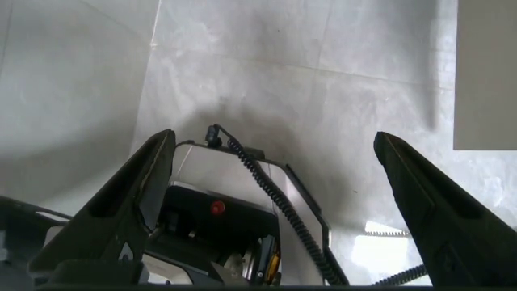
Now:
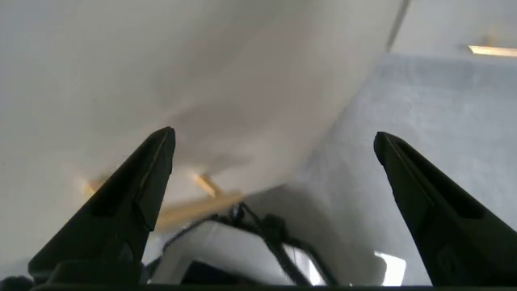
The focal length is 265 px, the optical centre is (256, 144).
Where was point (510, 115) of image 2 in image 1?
out of view
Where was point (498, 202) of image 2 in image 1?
out of view
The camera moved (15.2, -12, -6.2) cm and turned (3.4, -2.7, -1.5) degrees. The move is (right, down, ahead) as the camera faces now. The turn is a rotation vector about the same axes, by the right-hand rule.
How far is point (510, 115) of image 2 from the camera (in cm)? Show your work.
Same point in image 1: out of view, so can't triangulate
Estimated depth ≈ 59.2 cm
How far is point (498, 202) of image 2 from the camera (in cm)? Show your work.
Same point in image 1: out of view, so can't triangulate
Estimated depth ≈ 60.1 cm
